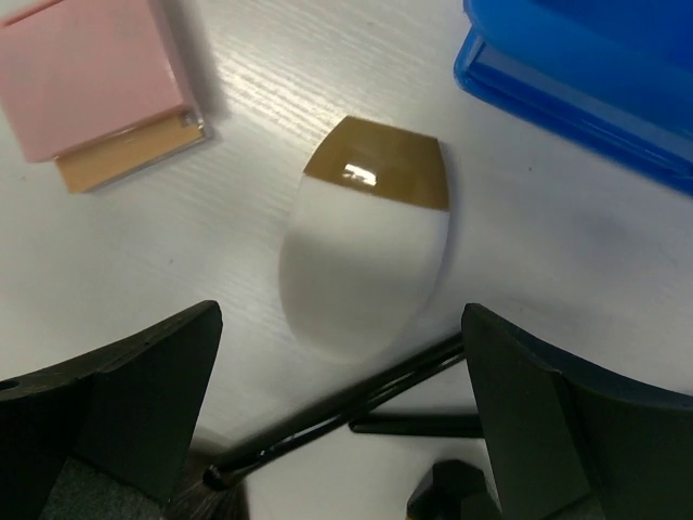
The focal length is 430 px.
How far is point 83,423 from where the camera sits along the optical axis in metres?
0.076

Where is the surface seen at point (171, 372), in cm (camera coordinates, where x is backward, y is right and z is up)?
(-11.1, -4.9, -3.0)

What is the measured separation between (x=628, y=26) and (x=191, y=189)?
0.176 m

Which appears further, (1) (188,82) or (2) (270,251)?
(2) (270,251)

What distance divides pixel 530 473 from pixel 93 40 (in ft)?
0.630

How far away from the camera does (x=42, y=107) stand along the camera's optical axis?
160 millimetres

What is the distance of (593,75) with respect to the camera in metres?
0.077

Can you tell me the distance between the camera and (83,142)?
0.531 feet

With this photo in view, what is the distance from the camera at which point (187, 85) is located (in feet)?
0.518

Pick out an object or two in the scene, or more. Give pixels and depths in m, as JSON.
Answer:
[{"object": "blue plastic divided bin", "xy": [585, 87], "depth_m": 0.079}, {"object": "pink square sponge", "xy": [92, 76], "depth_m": 0.155}]

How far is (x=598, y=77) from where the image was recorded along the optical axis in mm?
77

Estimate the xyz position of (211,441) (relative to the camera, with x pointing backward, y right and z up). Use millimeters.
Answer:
(-212, -73, -93)

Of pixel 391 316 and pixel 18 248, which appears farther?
pixel 18 248

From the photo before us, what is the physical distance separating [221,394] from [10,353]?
0.116 metres

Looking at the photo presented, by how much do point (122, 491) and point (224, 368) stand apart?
112 millimetres

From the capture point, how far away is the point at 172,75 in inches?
5.95

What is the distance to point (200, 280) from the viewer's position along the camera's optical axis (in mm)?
192

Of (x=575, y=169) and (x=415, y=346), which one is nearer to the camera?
(x=575, y=169)
